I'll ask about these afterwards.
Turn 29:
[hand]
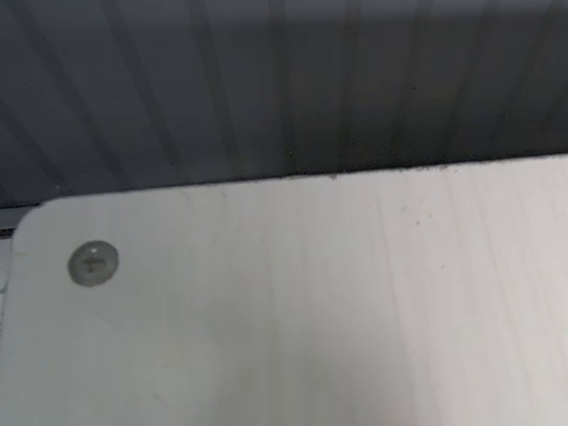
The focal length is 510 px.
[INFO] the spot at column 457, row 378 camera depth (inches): 5
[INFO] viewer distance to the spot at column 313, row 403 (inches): 5
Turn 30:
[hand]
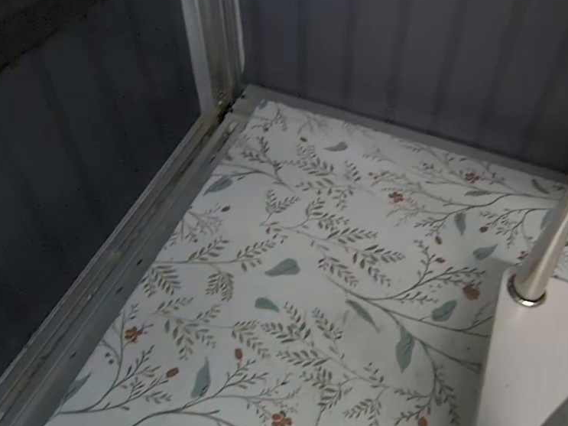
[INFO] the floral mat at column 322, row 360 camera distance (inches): 16
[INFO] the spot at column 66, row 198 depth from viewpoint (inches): 20
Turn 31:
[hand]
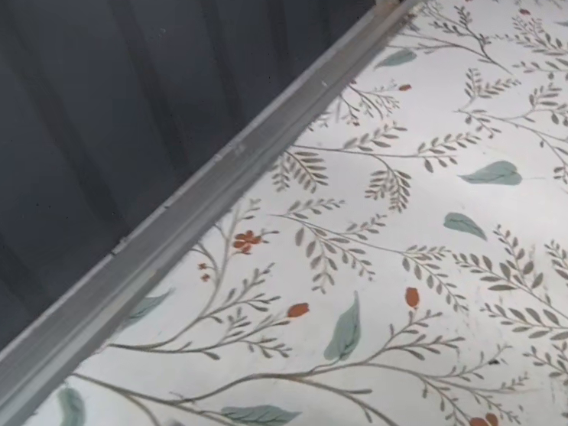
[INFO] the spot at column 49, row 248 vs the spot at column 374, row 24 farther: spot at column 374, row 24
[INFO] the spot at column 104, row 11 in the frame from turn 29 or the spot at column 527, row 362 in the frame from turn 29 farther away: spot at column 104, row 11 in the frame from turn 29
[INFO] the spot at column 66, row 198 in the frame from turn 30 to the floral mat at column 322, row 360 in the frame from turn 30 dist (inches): 10
